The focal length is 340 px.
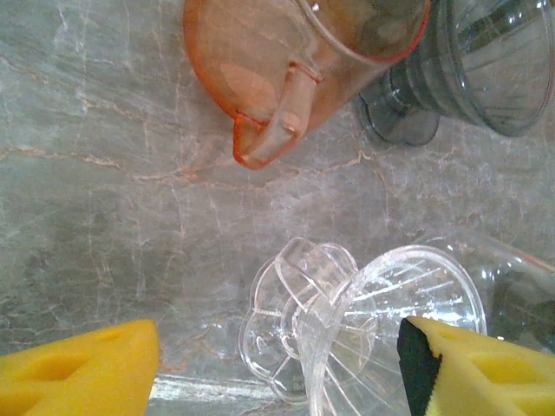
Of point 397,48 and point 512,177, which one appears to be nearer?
point 397,48

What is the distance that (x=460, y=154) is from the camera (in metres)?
0.295

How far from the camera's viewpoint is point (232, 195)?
0.641 ft

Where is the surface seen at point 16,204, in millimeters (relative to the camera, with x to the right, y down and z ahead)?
(-112, -2, 147)

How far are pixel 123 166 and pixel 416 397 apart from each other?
15.4 cm

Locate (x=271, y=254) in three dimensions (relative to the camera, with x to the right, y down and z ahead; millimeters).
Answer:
(-1, 28, 207)

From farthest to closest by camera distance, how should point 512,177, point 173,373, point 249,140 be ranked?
point 512,177
point 173,373
point 249,140

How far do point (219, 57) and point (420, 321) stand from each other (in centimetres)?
13.8

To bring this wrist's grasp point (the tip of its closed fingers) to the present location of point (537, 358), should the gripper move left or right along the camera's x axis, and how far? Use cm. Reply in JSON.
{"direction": "right", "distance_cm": 5.1}

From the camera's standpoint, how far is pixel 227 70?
160 mm

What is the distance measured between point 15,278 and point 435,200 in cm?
28.1

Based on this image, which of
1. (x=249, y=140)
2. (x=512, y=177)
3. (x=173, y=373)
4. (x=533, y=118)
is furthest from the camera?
(x=512, y=177)

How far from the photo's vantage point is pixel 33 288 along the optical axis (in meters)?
0.150

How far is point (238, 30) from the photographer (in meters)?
0.147

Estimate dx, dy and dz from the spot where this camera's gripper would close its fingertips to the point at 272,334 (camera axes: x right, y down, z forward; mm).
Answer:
(-2, 42, 113)

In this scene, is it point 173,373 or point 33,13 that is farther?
point 173,373

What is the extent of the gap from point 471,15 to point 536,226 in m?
0.250

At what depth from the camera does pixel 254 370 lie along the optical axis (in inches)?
7.89

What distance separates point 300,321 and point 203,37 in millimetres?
169

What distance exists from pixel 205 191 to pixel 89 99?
0.232 ft

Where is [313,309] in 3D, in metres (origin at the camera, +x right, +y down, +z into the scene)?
(0.026, 0.064, 0.217)

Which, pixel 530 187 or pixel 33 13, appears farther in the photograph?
pixel 530 187

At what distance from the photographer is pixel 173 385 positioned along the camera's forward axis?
17.8 centimetres

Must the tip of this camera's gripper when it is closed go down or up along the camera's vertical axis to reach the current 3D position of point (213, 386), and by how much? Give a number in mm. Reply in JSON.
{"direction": "down", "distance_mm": 64}

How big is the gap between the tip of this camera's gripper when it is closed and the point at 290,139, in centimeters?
7.3

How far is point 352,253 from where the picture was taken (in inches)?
9.32

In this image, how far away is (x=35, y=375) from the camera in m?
0.069
